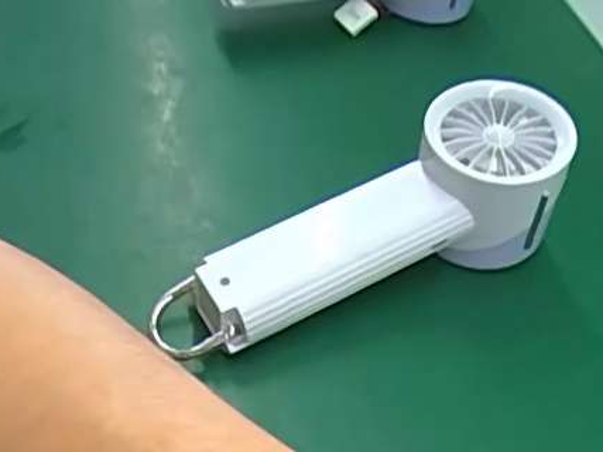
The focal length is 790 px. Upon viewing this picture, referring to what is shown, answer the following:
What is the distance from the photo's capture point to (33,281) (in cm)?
24.8

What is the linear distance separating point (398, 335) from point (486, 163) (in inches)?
3.19

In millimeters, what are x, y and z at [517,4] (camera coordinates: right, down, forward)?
(146, -149, 541)

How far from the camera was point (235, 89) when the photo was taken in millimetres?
462

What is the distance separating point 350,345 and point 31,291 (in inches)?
5.47

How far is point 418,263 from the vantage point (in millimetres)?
346

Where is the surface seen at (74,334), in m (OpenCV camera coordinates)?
(-0.067, 0.032, 0.230)

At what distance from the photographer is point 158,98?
0.424m

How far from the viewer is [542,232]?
0.358 m

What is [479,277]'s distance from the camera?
36.1 cm

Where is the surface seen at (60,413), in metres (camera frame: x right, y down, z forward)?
(-0.064, 0.050, 0.208)

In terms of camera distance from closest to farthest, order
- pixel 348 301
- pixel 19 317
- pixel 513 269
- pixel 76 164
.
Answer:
1. pixel 19 317
2. pixel 348 301
3. pixel 513 269
4. pixel 76 164

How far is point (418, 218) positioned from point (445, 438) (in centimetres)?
8.9

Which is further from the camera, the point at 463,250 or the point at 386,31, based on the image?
the point at 386,31

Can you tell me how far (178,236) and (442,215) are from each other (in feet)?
0.386

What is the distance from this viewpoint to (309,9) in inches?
19.13

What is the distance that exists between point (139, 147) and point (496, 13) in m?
0.258

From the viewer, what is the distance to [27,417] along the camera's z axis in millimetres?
209

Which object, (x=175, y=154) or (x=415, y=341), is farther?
(x=175, y=154)

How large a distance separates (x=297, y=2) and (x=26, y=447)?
0.331m

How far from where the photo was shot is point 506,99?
35.2 centimetres

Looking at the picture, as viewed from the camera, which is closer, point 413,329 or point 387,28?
point 413,329

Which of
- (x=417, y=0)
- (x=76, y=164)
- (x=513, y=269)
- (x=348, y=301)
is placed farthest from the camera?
(x=417, y=0)
